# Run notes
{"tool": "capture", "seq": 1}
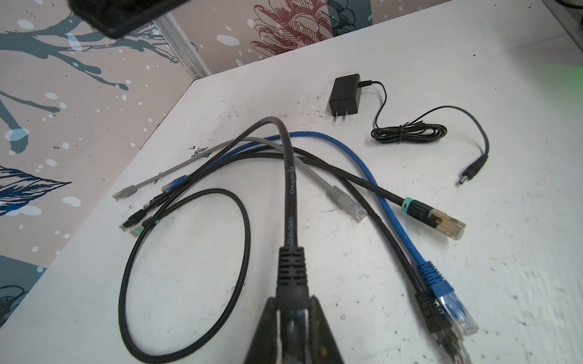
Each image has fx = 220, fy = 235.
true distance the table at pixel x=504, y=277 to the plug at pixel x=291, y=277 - 6.3 inches
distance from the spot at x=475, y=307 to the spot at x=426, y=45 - 12.8 inches
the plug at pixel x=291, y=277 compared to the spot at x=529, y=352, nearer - The plug at pixel x=291, y=277
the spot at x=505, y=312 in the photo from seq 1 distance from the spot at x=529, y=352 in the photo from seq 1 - 0.8 inches
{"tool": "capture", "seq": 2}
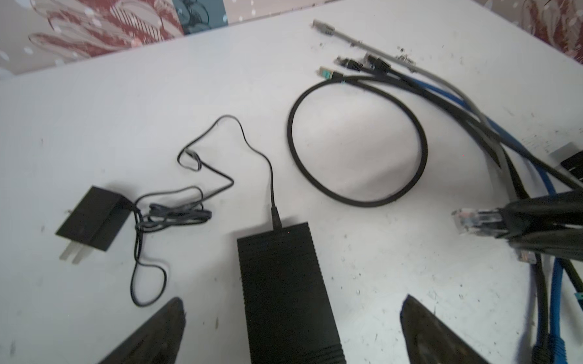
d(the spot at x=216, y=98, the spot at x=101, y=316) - 10.2 inches
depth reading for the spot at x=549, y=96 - 13.4 inches
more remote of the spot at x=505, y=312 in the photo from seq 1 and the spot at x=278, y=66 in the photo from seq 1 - The spot at x=278, y=66 in the photo from seq 1
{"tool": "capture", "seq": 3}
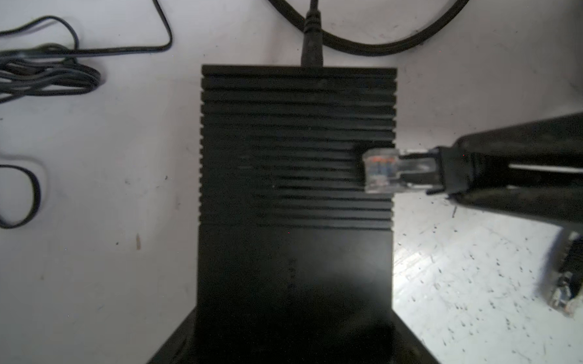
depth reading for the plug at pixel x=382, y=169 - 2.5 inches
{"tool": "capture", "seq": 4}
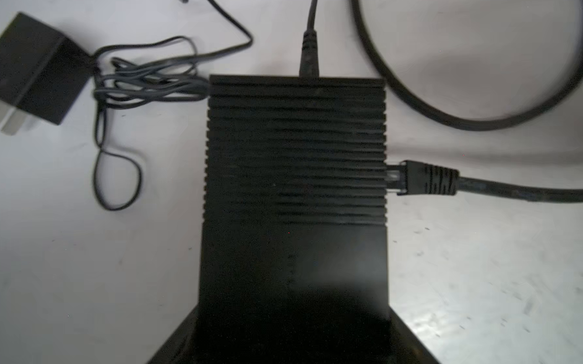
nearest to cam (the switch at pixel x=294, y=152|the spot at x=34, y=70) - The switch at pixel x=294, y=152
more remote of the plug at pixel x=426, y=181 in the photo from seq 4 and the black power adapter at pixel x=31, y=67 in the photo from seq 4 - The black power adapter
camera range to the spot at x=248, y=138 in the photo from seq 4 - 3.0 inches
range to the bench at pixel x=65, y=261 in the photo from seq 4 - 5.1 inches
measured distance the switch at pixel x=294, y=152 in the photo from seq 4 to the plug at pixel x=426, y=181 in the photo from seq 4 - 2.3 inches
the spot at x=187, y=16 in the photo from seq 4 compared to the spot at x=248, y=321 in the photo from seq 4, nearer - The spot at x=248, y=321 in the photo from seq 4
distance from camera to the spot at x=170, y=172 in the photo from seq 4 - 5.4 inches
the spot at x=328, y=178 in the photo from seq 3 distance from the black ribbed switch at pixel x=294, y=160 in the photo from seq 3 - 0.5 inches
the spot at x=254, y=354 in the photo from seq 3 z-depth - 2.8 inches
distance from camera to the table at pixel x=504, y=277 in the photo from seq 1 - 5.8 inches
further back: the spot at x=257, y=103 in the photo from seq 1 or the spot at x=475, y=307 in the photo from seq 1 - The spot at x=257, y=103 in the photo from seq 1
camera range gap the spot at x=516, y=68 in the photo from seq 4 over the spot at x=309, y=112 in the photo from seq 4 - 3.0 inches
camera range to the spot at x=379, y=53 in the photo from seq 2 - 14.8 inches
